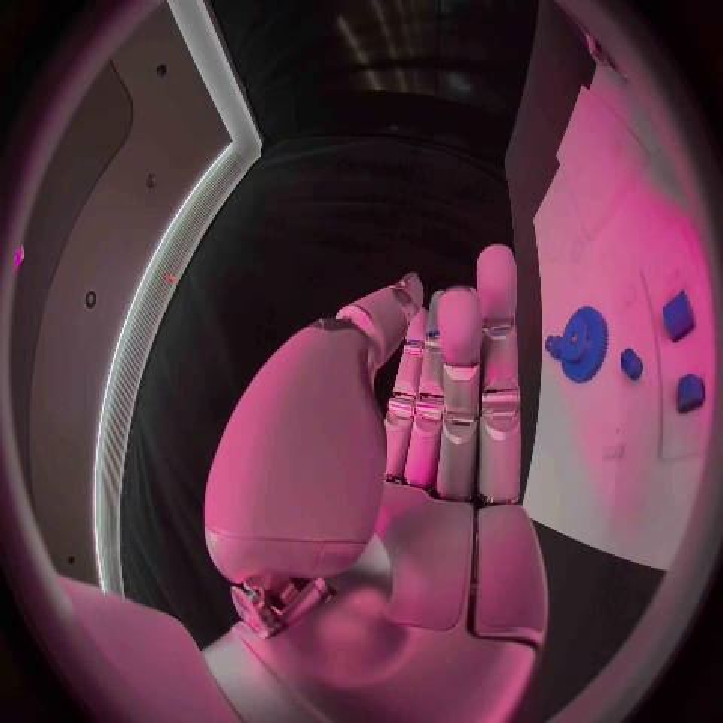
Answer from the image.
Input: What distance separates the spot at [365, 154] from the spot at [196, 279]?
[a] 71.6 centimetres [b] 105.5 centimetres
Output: [b] 105.5 centimetres
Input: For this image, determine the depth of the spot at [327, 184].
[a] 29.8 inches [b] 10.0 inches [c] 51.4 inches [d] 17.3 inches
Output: [a] 29.8 inches
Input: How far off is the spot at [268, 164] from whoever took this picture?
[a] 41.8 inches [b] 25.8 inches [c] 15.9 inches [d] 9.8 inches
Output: [a] 41.8 inches
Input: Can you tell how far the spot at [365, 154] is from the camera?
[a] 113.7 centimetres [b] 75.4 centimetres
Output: [b] 75.4 centimetres
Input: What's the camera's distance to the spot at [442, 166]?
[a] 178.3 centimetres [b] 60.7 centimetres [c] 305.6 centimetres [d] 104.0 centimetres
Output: [b] 60.7 centimetres
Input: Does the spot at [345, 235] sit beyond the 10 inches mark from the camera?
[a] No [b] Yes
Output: [b] Yes
